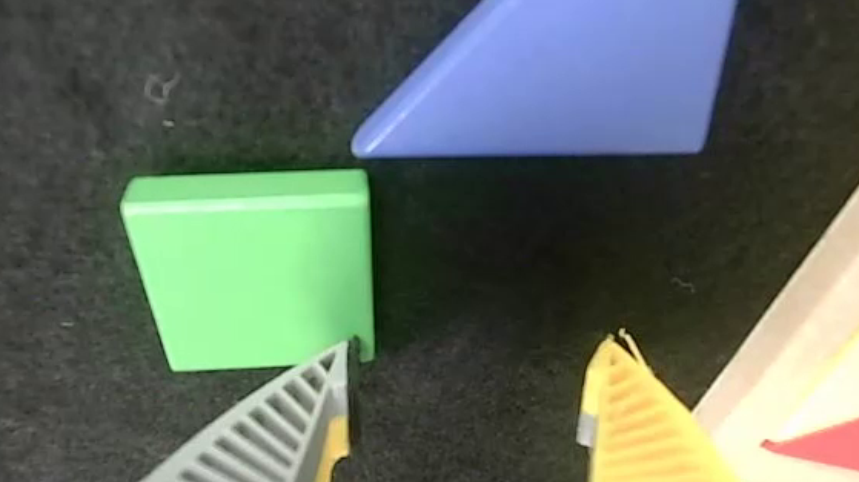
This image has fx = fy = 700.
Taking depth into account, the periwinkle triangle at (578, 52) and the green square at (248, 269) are 5.7cm apart.
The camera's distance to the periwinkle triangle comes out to 8.8cm.
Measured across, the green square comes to 3.6cm.
